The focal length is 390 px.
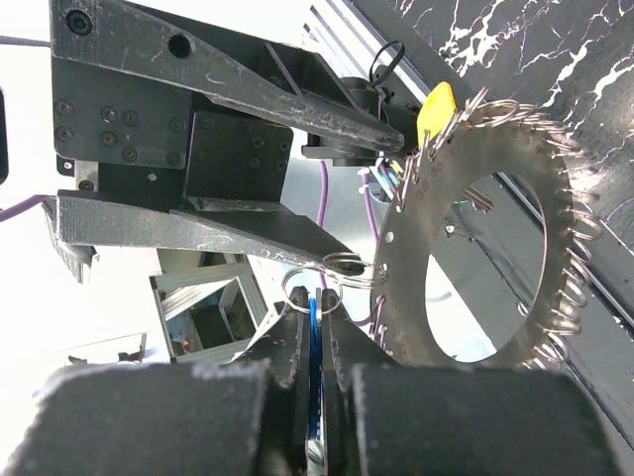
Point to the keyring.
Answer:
(339, 288)

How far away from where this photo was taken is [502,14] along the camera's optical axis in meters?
0.37

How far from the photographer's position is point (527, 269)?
0.38 m

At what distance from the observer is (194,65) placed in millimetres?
132

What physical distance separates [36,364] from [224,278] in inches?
41.44

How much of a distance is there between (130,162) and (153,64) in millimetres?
47

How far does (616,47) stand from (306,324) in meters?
0.36

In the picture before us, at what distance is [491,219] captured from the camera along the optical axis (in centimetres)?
40.4

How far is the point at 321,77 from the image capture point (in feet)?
0.55

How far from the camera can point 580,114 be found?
32.8cm

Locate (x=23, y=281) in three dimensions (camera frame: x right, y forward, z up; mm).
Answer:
(-1442, 1858, -188)

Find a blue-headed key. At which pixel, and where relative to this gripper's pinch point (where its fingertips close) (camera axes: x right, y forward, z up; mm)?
(313, 327), offset (0, -49, -3)

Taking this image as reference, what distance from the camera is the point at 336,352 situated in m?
0.08

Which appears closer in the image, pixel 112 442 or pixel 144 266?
pixel 112 442

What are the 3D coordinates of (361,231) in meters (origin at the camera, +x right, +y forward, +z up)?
(0.060, 0.585, 0.016)

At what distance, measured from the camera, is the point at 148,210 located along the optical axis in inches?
6.03

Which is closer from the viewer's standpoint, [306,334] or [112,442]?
[112,442]

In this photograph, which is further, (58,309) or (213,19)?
(58,309)

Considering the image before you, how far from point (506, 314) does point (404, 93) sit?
28.6cm
